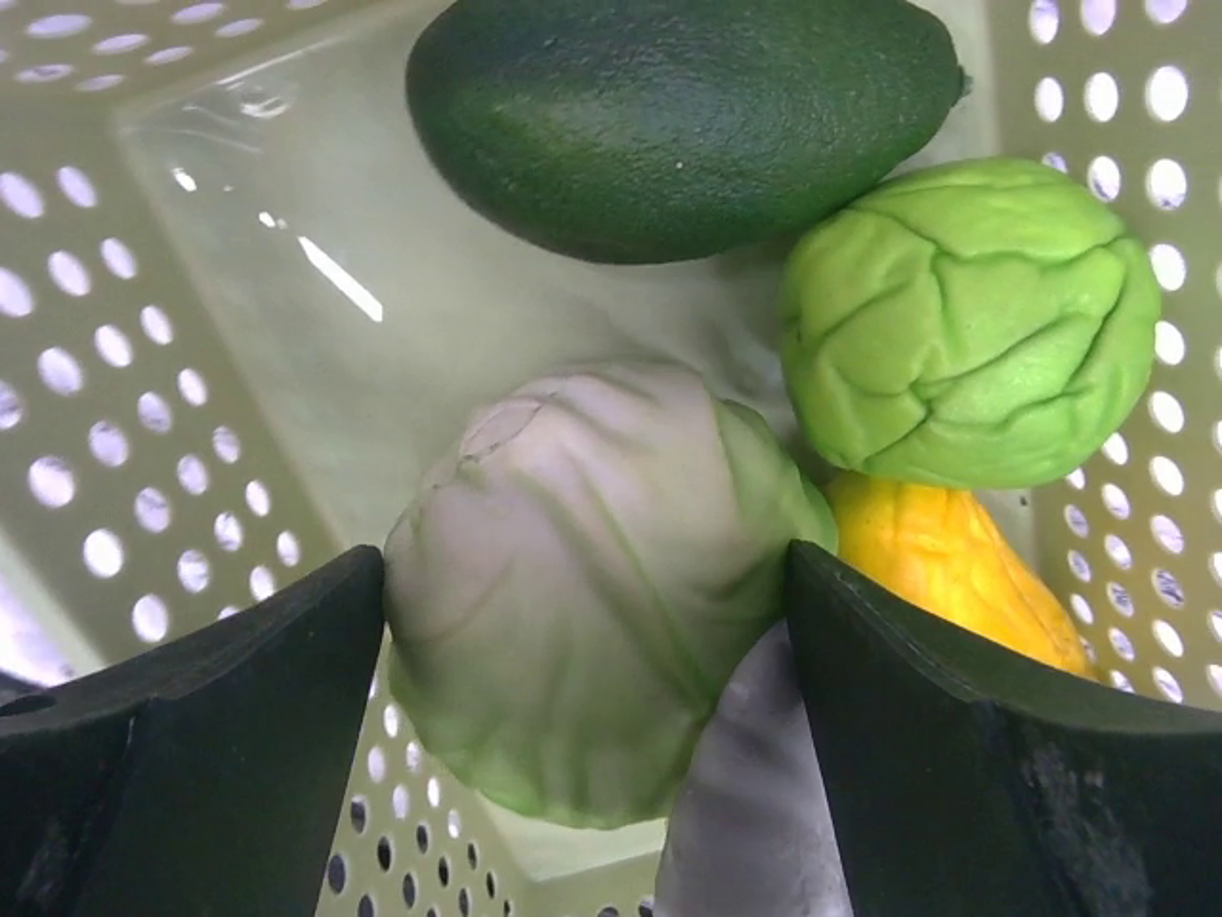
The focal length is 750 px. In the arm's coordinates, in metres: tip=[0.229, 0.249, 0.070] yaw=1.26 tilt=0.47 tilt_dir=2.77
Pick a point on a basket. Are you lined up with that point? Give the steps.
Basket: pixel (256, 314)
Spot straight below the gripper: (585, 561)
Error right in the image ≈ -0.079 m
Error up in the image ≈ 0.040 m
Image right, in the arm's axes = (cos(yaw), sin(yaw)) = (cos(1.26), sin(1.26)) = (0.306, 0.952)
Image up, in the arm's axes = (-sin(yaw), cos(yaw)) = (-0.952, 0.306)
Move = error right * image right + error up * image up = -0.079 * (0.306, 0.952) + 0.040 * (-0.952, 0.306) = (-0.062, -0.063) m
Target = tip + move = (0.229, 0.249) + (-0.062, -0.063) = (0.167, 0.186) m
Length of the move = sqrt((-0.062)^2 + (-0.063)^2) = 0.088 m
Lined up (within 0.02 m)? 0.088 >= 0.02, so no
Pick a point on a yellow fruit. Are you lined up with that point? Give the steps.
Yellow fruit: pixel (930, 545)
Spot straight below the gripper: (585, 561)
Error right in the image ≈ 0.078 m
Error up in the image ≈ -0.008 m, ignoring height (the point only appears above the landing spot because of the viewpoint)
Image right, in the arm's axes = (cos(yaw), sin(yaw)) = (cos(1.26), sin(1.26)) = (0.306, 0.952)
Image up, in the arm's axes = (-sin(yaw), cos(yaw)) = (-0.952, 0.306)
Move = error right * image right + error up * image up = 0.078 * (0.306, 0.952) + (-0.008) * (-0.952, 0.306) = (0.031, 0.072) m
Target = tip + move = (0.229, 0.249) + (0.031, 0.072) = (0.260, 0.321) m
Length of the move = sqrt(0.031^2 + 0.072^2) = 0.078 m
Lined up (within 0.02 m)? 0.078 >= 0.02, so no
